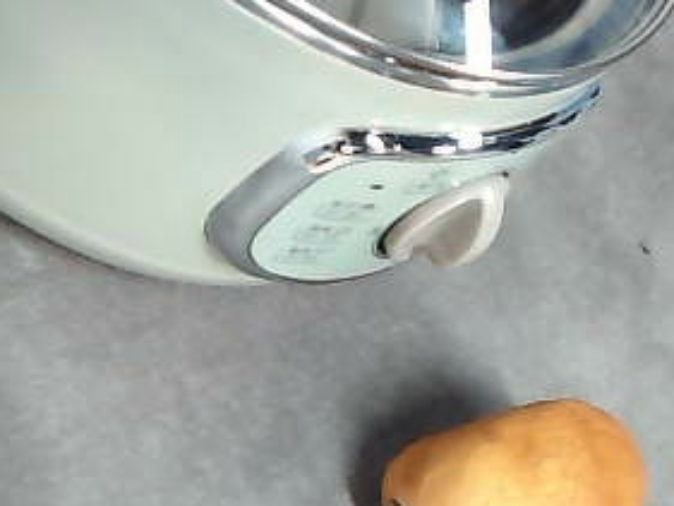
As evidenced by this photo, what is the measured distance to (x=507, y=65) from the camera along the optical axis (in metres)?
0.265

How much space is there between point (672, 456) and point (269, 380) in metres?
0.194

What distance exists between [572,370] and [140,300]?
19.0 centimetres

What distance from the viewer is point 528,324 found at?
0.443 m

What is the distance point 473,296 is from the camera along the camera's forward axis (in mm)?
431

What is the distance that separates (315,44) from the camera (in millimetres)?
234

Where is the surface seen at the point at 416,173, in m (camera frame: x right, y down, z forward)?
(0.020, -0.020, 0.275)

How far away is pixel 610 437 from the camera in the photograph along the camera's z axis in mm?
355

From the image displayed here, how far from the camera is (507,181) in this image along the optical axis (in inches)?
11.94

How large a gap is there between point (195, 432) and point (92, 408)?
1.36 inches

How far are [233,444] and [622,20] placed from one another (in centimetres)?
16.9

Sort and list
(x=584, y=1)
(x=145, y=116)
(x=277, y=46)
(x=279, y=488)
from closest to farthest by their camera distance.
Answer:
1. (x=277, y=46)
2. (x=145, y=116)
3. (x=584, y=1)
4. (x=279, y=488)

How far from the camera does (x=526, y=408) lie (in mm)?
361

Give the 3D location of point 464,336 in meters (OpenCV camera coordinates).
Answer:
(0.049, 0.032, 0.420)

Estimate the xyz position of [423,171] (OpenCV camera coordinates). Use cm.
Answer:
(2.1, -2.0, 27.5)

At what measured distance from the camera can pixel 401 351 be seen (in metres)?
0.398

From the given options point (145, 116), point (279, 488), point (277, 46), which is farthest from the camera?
point (279, 488)

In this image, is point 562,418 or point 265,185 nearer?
point 265,185

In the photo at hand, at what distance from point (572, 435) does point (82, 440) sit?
0.153 metres

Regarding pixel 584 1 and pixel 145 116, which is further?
pixel 584 1

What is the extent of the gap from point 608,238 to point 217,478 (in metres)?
0.237

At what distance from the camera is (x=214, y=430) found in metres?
0.340

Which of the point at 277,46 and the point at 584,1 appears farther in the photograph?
the point at 584,1
